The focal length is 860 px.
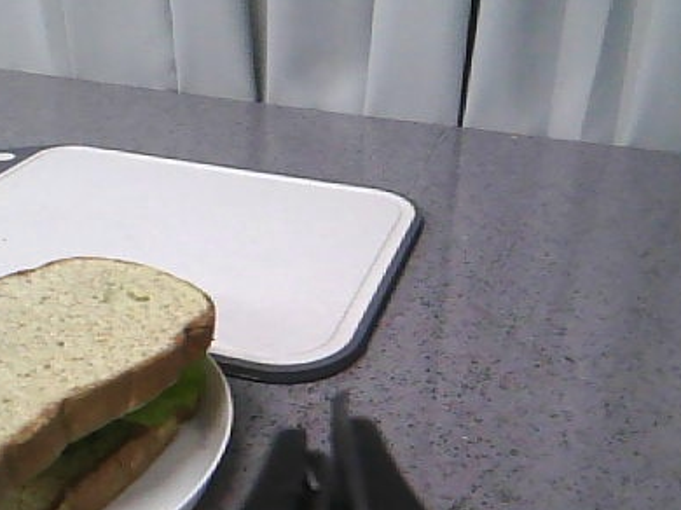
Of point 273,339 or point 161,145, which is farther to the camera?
point 161,145

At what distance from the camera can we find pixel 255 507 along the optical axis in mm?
90

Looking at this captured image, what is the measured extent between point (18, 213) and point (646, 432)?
0.41 m

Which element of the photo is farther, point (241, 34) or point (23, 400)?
point (241, 34)

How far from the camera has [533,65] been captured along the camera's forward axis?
2.491 ft

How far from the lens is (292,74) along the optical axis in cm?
81.6

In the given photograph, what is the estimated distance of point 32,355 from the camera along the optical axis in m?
0.32

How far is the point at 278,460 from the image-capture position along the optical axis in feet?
0.33

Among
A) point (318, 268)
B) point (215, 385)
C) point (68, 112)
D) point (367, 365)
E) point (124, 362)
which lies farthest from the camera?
point (68, 112)

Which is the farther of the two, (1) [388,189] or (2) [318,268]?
(1) [388,189]

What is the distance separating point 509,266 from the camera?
0.55 m

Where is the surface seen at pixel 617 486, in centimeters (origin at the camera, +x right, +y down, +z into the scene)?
(11.8, 9.9, 37.3)

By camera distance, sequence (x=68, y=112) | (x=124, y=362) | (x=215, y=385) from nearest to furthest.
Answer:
(x=124, y=362) < (x=215, y=385) < (x=68, y=112)

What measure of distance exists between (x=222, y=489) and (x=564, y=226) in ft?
1.14

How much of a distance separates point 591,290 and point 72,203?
0.35 metres

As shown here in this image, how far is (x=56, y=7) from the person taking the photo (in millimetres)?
844

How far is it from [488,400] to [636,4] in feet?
1.42

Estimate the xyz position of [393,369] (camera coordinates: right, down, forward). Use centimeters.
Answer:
(2.7, 5.9, 44.3)

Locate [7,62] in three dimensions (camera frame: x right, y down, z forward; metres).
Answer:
(-0.348, -0.202, 0.892)

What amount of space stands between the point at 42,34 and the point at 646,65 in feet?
1.89

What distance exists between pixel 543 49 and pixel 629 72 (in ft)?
0.24

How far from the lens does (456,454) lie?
1.264 feet

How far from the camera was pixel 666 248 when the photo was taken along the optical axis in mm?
584
